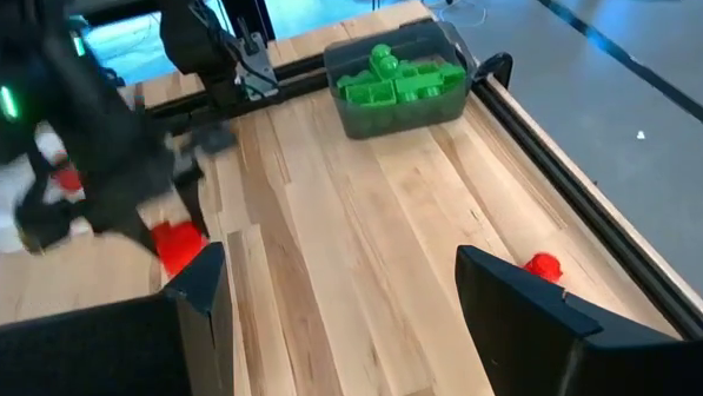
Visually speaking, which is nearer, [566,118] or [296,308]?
[296,308]

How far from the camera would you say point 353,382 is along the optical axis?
375mm

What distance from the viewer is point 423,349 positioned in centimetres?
38.6

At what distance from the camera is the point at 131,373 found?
0.047m

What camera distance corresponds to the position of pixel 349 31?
73.4cm

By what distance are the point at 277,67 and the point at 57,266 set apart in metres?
0.442

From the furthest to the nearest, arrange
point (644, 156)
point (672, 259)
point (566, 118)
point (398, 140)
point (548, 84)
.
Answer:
point (548, 84), point (566, 118), point (644, 156), point (672, 259), point (398, 140)

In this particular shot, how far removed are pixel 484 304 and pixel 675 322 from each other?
1.329 feet

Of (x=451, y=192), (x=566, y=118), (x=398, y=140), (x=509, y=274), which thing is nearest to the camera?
(x=509, y=274)

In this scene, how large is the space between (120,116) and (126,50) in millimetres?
2538

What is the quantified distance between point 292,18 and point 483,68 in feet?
6.860

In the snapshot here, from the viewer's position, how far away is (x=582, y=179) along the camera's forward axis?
0.459 metres

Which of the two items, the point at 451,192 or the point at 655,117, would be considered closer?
the point at 451,192

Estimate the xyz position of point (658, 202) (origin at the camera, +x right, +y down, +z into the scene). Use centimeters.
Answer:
(110.3, 1.5, 136.6)

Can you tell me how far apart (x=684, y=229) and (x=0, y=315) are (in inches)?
69.81

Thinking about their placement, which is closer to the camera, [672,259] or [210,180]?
[210,180]

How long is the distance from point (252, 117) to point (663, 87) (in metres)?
1.901

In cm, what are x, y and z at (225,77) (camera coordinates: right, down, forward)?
(-19.4, -18.6, 58.5)

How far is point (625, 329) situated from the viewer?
2.42 inches

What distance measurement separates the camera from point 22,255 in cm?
51.7

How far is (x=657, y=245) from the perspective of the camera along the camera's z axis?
127.9cm

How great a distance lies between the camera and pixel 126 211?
10.74 inches

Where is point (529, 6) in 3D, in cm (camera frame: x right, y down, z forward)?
(101.4, -109.2, 216.3)
